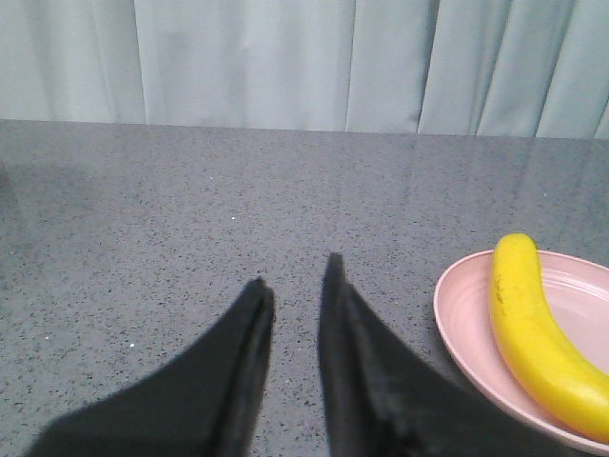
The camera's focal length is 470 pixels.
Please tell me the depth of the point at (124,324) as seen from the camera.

Around 36.8 centimetres.

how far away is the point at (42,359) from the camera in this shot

33.6 centimetres or so.

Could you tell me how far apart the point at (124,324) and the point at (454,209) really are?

Looks like 36.9 centimetres.

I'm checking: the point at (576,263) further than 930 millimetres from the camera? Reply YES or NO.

NO.

